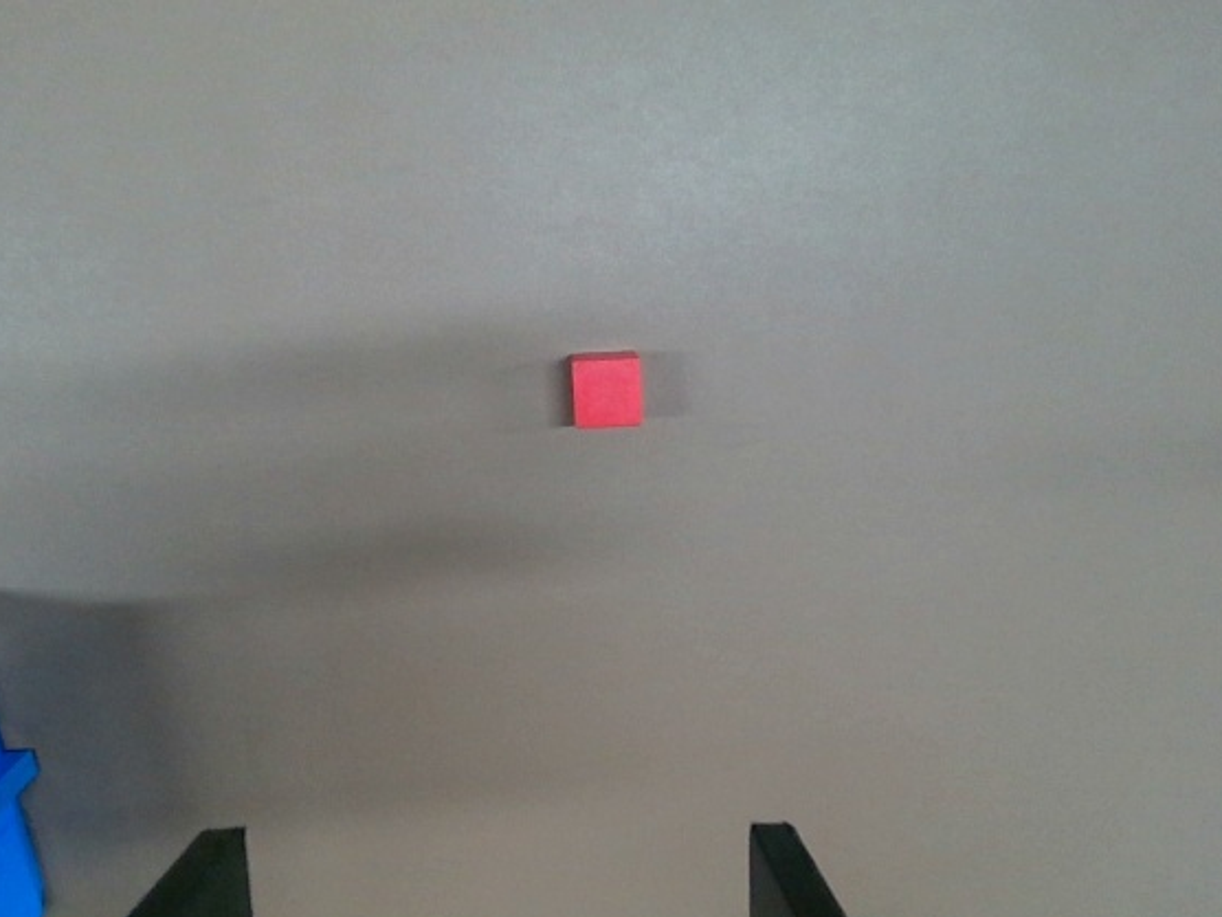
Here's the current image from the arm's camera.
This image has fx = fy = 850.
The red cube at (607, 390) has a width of 0.04m.
